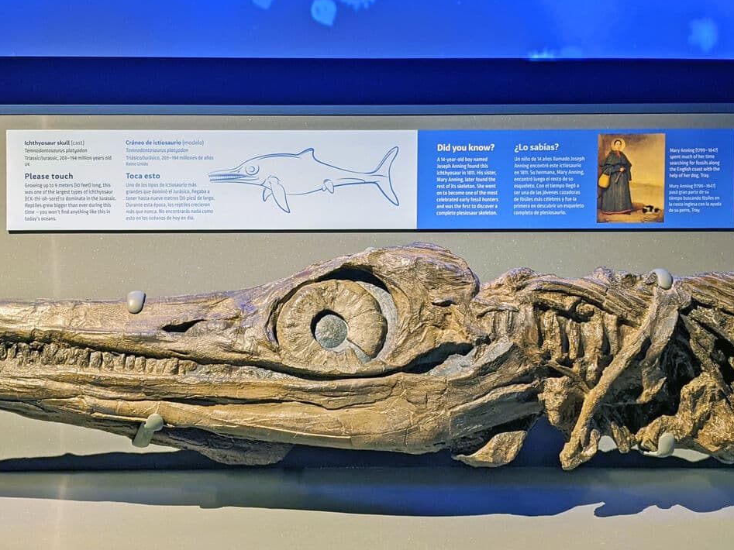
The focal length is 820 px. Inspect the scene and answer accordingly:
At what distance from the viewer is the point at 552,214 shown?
330 centimetres

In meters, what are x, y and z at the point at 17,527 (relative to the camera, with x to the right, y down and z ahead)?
(-1.17, 0.84, 2.74)

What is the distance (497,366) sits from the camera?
2.63 metres

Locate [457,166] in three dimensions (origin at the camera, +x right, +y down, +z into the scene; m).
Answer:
(0.36, -0.44, 3.28)

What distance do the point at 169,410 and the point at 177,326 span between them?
271mm

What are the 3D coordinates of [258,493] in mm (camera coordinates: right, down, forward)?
(-407, 817, 3097)

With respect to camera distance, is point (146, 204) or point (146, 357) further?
point (146, 204)

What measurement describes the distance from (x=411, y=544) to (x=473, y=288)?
848mm

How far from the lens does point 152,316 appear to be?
2716 mm

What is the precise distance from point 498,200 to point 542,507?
1175mm

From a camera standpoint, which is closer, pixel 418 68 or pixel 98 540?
pixel 98 540

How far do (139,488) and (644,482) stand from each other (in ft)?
6.45

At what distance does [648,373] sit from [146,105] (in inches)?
83.4

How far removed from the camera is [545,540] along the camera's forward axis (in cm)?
273

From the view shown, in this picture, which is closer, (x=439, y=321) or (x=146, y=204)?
(x=439, y=321)

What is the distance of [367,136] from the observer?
3.26 m

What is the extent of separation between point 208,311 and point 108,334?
0.33 metres

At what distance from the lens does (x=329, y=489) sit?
3.18m

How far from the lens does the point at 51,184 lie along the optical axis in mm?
3199

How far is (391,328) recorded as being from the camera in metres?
2.67

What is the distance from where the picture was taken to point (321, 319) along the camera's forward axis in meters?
2.69
